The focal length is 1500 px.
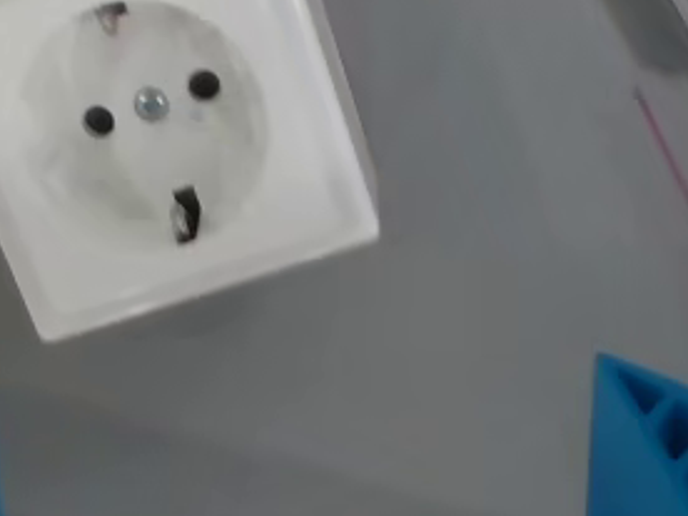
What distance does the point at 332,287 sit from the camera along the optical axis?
0.304 metres

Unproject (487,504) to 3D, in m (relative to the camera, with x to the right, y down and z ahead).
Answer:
(0.031, 0.053, 0.321)

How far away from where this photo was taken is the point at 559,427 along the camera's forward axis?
31.5 centimetres

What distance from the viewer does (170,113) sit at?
259 millimetres

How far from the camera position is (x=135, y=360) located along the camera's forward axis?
308 mm

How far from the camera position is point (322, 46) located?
249mm

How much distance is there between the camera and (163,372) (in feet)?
1.014

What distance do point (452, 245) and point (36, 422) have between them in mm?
94

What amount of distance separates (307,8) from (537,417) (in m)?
0.112

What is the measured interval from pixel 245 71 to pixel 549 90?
7.4 cm

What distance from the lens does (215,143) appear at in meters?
0.258

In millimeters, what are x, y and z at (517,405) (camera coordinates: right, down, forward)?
(36, 31, 313)

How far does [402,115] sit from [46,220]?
0.078 metres

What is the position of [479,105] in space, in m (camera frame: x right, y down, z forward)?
(0.026, -0.029, 0.293)

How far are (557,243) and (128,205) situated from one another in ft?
0.301

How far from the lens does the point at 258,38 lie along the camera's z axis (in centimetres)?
23.9

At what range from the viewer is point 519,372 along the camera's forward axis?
31.1 centimetres

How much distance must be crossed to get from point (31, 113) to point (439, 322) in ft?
0.329
